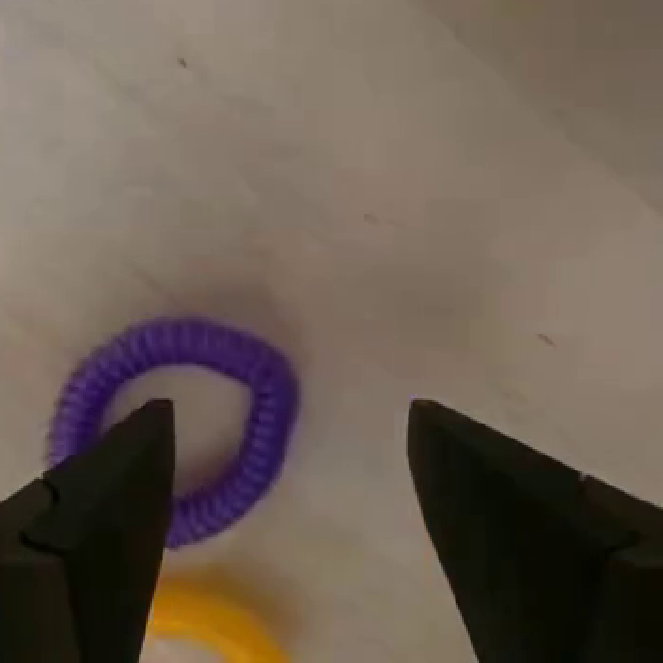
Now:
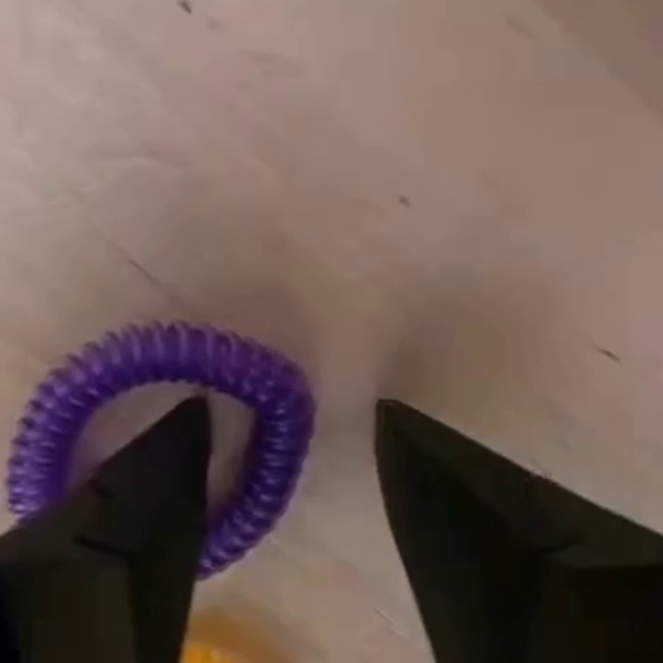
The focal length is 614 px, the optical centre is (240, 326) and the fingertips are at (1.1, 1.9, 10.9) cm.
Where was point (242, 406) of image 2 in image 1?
[238, 386]
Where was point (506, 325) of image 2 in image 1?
[456, 317]
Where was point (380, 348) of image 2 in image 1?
[353, 336]
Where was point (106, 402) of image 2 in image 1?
[126, 382]
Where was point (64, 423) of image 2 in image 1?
[92, 399]
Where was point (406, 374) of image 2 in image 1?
[375, 358]
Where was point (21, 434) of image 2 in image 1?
[59, 410]
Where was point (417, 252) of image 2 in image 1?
[379, 259]
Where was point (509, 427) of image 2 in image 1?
[473, 403]
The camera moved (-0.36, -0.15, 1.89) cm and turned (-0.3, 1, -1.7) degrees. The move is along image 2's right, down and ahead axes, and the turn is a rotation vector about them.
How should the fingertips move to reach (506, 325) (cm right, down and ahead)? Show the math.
Match in image 1: (456, 317)
Lens distortion: small
With the camera's turn undone = (456, 317) rotated by (0.3, -1, 1.7) degrees = (444, 320)
Disparity in x = 444 - 506 = -62 px
Pixels from centre = 444 - 240 = 204 px
Depth = (focal length * move right - pixels from centre * move ahead) / disparity = (614 * (-0.36) - 204 * 1.89) / (-62) = (-221.04 - 385.56) / (-62) = -606.6 / (-62) = 9.8 cm
Right of the camera = (x - centre x) * depth / focal length = (506 - 240) * 9.8 / 614 = 4.2 cm
Down from the camera = (y - centre y) * depth / focal length = (325 - 326) * 9.8 / 614 = 0.0 cm
From the fingertips = (right, down, depth) - fingertips = (4.2, 0.0, 9.8) - (1.1, 1.9, 10.9) = (3.1, -1.9, -1.1) cm
If I closed now, would that point be between the fingertips? no
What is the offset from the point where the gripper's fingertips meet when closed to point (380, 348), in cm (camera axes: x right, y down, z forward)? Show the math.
Match in image 1: (353, 336)
Lens distortion: small
With the camera's turn undone = (353, 336) rotated by (0.3, -1, 1.7) degrees = (342, 336)
Disparity in x = 342 - 380 = -38 px
Pixels from centre = 342 - 240 = 102 px
Depth = (focal length * move right - pixels from centre * move ahead) / disparity = (614 * (-0.36) - 102 * 1.89) / (-38) = (-221.04 - 192.78) / (-38) = -413.82 / (-38) = 10.9 cm
Right of the camera = (x - centre x) * depth / focal length = (380 - 240) * 10.9 / 614 = 2.5 cm
Down from the camera = (y - centre y) * depth / focal length = (348 - 326) * 10.9 / 614 = 0.4 cm
From the fingertips = (right, down, depth) - fingertips = (2.5, 0.4, 10.9) - (1.1, 1.9, 10.9) = (1.4, -1.5, 0.0) cm
If I closed now, would that point be between the fingertips? maybe
